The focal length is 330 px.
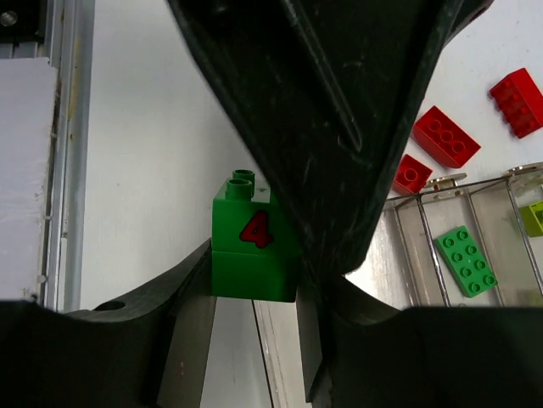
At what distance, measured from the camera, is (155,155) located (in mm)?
364

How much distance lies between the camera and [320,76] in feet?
0.26

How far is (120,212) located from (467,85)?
404 mm

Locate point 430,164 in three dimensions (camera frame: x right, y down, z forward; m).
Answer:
(0.169, -0.047, 0.352)

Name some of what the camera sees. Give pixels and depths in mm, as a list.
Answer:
- flat green brick [466, 260]: 321 mm

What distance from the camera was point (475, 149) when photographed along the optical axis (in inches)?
13.14

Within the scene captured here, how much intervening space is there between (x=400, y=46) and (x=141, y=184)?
0.33 metres

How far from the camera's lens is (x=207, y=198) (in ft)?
1.16

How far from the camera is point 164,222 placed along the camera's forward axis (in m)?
0.35

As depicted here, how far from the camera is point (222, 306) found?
33.3 centimetres

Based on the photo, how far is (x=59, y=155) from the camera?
14.56 inches

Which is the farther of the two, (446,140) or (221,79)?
(446,140)

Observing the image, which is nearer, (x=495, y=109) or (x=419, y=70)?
(x=419, y=70)

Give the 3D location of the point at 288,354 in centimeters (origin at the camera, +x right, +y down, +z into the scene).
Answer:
(1.7, 14.1, 32.3)

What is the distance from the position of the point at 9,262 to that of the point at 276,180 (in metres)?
0.38

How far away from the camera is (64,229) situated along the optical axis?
13.91 inches

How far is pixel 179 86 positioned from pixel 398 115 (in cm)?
35.0

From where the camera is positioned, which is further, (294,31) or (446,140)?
(446,140)
